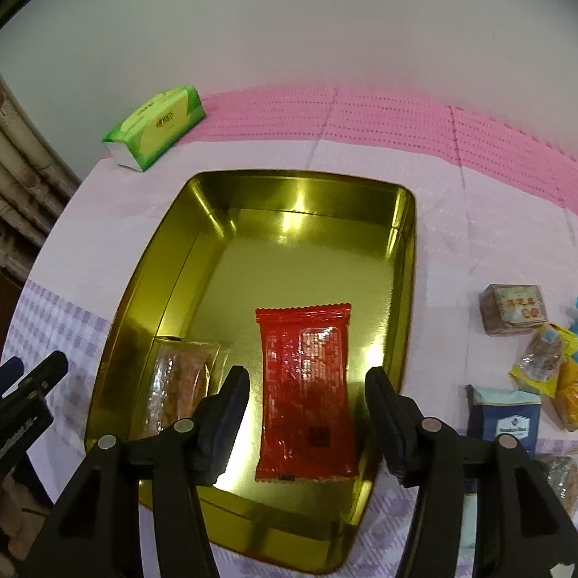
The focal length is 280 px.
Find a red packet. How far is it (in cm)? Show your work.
Location: (304, 391)
Endpoints: (262, 395), (347, 391)
Apparent span = sqrt((347 - 262)**2 + (395 - 391)**2) = 85 px
Physical span ~ 5.1 cm
Distance from the camera = focal length * physical span / apparent span = 280 * 5.1 / 85 = 16.8 cm
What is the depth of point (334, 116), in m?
0.281
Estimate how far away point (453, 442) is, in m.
0.065
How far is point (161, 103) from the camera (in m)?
0.264
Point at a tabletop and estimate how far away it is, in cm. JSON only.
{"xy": [464, 231], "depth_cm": 20.0}
